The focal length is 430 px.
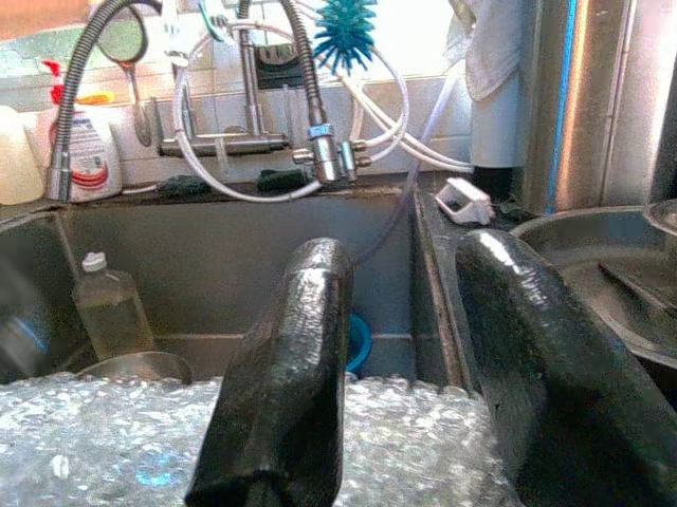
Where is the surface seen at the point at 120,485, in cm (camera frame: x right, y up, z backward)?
(-6.4, -7.1, -12.2)

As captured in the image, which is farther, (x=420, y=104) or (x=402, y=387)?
(x=420, y=104)

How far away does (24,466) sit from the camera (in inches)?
5.26

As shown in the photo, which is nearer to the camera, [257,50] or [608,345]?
[608,345]

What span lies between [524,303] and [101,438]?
0.465ft

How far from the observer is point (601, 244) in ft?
0.886

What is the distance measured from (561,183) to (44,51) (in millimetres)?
795

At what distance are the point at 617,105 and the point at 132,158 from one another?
606mm

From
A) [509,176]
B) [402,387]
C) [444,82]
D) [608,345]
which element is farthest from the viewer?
[444,82]

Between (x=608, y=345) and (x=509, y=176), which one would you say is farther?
(x=509, y=176)

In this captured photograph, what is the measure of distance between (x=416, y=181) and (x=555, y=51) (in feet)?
0.759

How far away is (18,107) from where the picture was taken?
70.7cm

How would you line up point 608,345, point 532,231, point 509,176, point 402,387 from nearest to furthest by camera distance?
point 608,345
point 402,387
point 532,231
point 509,176

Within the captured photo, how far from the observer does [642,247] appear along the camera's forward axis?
0.860ft

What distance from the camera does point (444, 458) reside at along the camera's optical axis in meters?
0.120

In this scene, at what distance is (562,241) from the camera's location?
26.9 cm

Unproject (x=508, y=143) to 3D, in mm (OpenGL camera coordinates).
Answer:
(168, 100, -413)

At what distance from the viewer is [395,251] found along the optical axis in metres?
0.553

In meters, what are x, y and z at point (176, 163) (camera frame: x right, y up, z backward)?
(-0.236, 0.120, -0.618)

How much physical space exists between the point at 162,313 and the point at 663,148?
0.621 metres

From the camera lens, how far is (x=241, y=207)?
0.562m

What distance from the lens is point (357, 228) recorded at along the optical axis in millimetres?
553

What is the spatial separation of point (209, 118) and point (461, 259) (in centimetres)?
56.0
